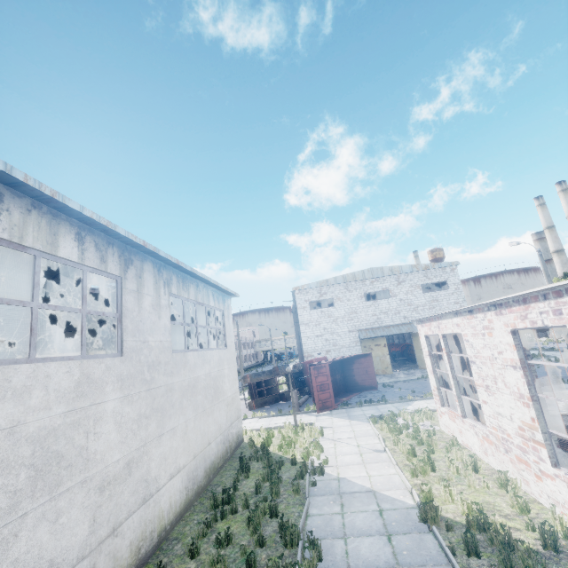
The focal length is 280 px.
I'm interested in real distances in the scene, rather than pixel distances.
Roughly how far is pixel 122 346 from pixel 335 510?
733 cm

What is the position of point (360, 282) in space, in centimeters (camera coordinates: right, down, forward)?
(900, -16, 3328)

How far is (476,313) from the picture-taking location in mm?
8609

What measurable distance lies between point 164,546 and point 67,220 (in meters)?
8.45

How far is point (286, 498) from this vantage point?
892cm

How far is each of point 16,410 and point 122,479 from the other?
3.18 metres

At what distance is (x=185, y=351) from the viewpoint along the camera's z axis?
34.6 feet

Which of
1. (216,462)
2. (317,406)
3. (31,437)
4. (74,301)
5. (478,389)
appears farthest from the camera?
(317,406)

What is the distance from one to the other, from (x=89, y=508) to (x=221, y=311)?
10.1 metres

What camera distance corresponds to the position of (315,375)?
19.3 m

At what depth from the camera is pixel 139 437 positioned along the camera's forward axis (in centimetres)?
732

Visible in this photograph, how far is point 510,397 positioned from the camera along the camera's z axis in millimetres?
7590

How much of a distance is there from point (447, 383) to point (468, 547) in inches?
329

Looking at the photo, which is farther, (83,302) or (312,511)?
(312,511)

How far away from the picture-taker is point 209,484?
1066cm

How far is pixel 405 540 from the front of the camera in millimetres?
6418

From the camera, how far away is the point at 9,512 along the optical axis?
14.0 feet

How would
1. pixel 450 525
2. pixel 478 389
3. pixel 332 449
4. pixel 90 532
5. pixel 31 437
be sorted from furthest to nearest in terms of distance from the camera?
pixel 332 449 → pixel 478 389 → pixel 450 525 → pixel 90 532 → pixel 31 437

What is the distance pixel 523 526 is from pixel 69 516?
30.9 ft

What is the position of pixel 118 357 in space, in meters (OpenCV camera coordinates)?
(-4.09, 1.81, 7.02)

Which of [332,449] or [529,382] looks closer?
[529,382]

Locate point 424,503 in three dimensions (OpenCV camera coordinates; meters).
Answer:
(3.31, 5.18, 6.69)

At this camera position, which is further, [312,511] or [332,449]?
[332,449]
